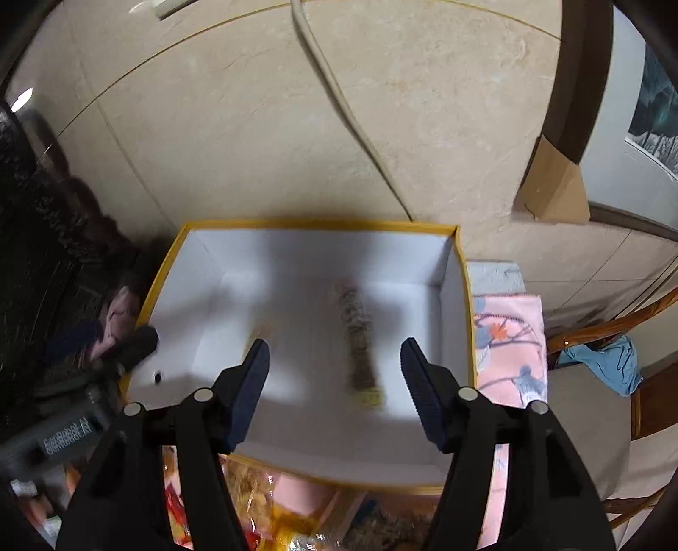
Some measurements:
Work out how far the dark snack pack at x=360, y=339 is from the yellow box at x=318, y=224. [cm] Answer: 14.4
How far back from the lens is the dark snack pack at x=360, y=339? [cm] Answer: 30.4
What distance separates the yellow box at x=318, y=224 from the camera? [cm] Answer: 26.4
